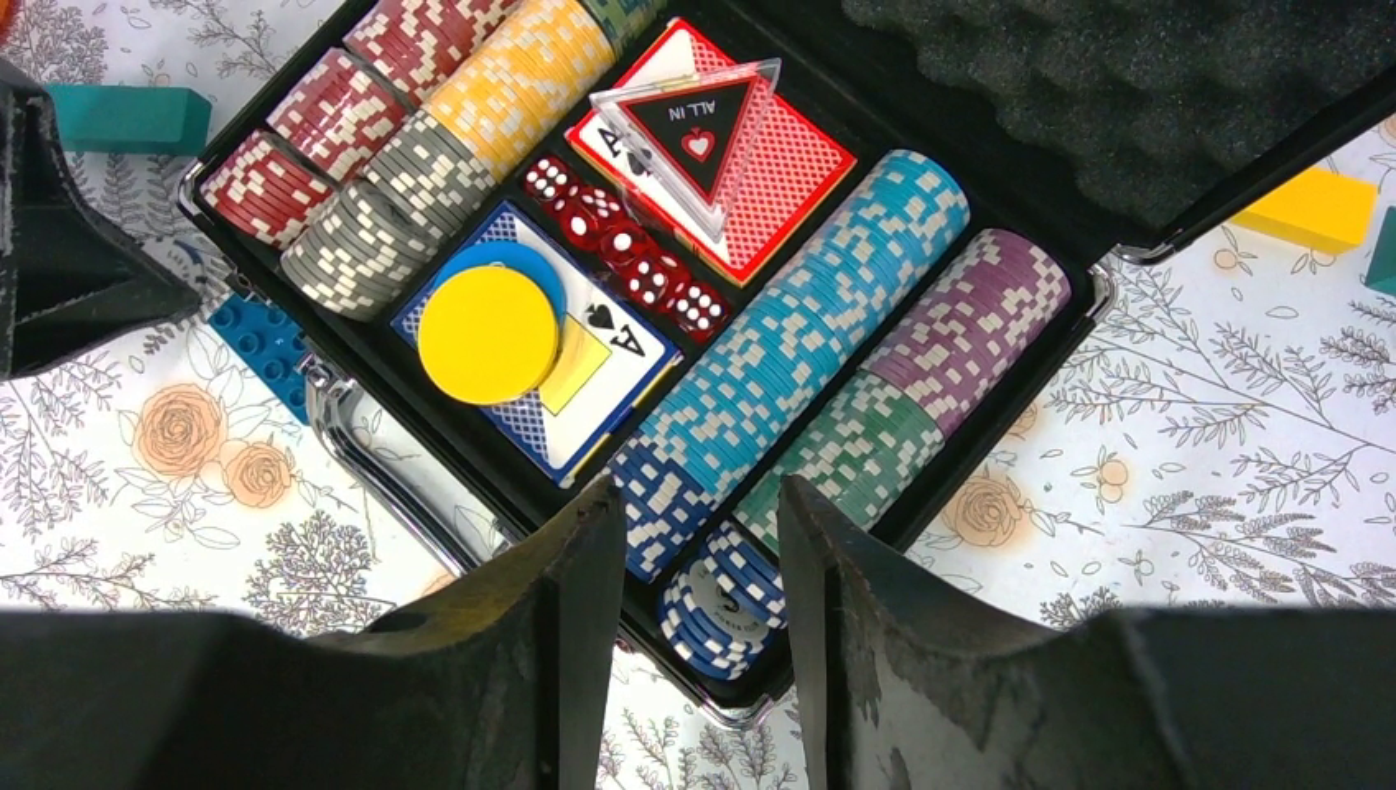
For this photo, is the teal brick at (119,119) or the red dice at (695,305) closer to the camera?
The red dice.
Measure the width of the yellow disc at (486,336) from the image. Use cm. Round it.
5 centimetres.
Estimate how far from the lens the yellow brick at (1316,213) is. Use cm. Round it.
27 centimetres.
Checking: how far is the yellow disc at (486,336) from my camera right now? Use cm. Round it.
25 centimetres.
